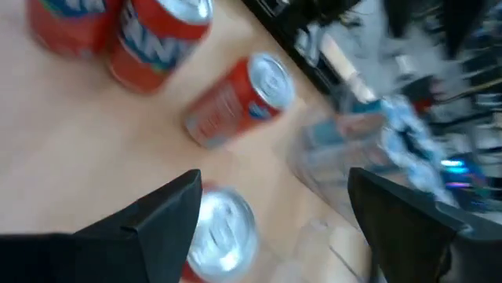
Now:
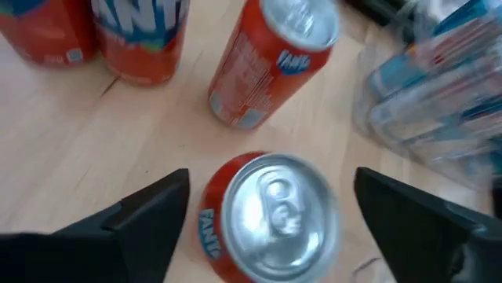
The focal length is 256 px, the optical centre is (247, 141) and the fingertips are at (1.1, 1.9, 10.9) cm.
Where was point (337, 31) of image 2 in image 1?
[291, 98]
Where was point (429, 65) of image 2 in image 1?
[345, 132]
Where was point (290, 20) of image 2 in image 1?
[263, 83]
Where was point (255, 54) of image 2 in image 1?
[233, 97]
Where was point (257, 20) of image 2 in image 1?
[242, 75]
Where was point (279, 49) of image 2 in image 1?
[251, 99]
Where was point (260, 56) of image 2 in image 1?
[236, 100]
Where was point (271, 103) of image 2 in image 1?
[234, 133]
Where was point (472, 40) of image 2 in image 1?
[373, 124]
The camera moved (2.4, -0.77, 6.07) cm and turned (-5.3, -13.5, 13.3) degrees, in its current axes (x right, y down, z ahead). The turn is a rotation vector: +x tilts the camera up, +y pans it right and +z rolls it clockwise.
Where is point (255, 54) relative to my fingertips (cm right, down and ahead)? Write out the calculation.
In image 1: (233, 97)
Lens distortion: small
Corrected for the turn = (233, 97) rotated by (5.3, 13.5, -13.3) degrees = (281, 69)
Shift in x = 281 - 255 = 26 px
Pixels from centre = 281 - 247 = 34 px
Depth = (focal length * move right - pixels from centre * move ahead) / shift = (256 * 2.4 - 34 * 6.07) / 26 = (614.4 - 206.38) / 26 = 408.02 / 26 = 15.7 cm
Right of the camera = (x - centre x) * depth / focal length = (255 - 247) * 15.7 / 256 = 0.5 cm
Down from the camera = (y - centre y) * depth / focal length = (54 - 141) * 15.7 / 256 = -5.3 cm
From the fingertips = (right, down, depth) - fingertips = (0.5, -5.3, 15.7) - (1.1, 1.9, 10.9) = (-0.6, -7.2, 4.8) cm
Between the fingers? no
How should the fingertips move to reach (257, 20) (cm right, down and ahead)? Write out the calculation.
In image 1: (242, 75)
Lens distortion: small
Corrected for the turn = (242, 75) rotated by (5.3, 13.5, -13.3) degrees = (285, 44)
Shift in x = 285 - 257 = 28 px
Pixels from centre = 285 - 247 = 38 px
Depth = (focal length * move right - pixels from centre * move ahead) / shift = (256 * 2.4 - 38 * 6.07) / 28 = (614.4 - 230.66) / 28 = 383.74 / 28 = 13.7 cm
Right of the camera = (x - centre x) * depth / focal length = (257 - 247) * 13.7 / 256 = 0.5 cm
Down from the camera = (y - centre y) * depth / focal length = (20 - 141) * 13.7 / 256 = -6.5 cm
From the fingertips = (right, down, depth) - fingertips = (0.5, -6.5, 13.7) - (1.1, 1.9, 10.9) = (-0.6, -8.4, 2.8) cm
Between the fingers? no
